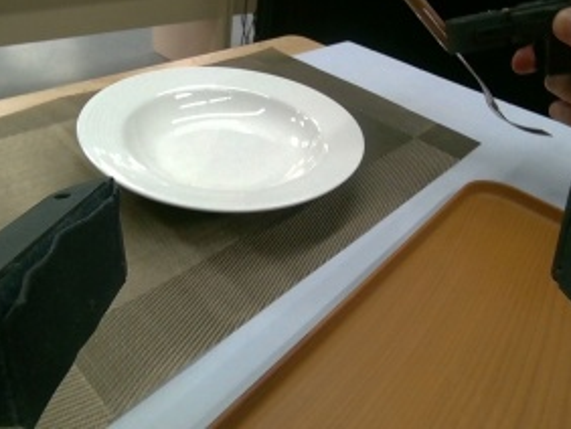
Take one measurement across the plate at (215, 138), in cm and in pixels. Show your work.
True size: about 20.7 cm
Edges: (77, 139), (363, 139)
Size in the image = 363 - 77 = 286 px
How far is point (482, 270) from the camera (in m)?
0.291
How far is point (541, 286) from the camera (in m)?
0.285
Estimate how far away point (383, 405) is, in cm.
20.6
